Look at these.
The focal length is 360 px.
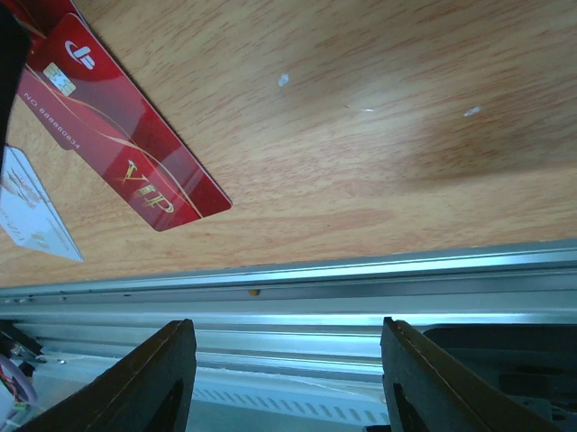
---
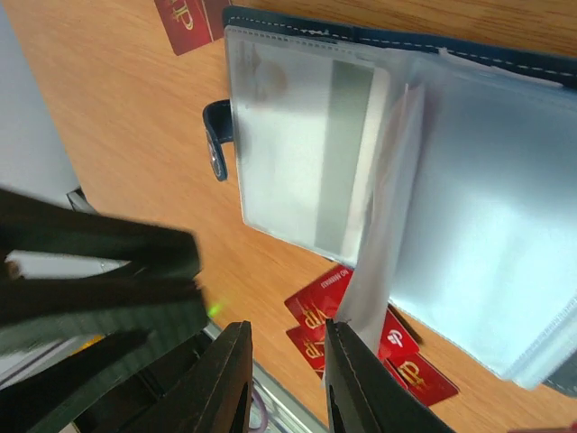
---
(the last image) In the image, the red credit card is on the right.
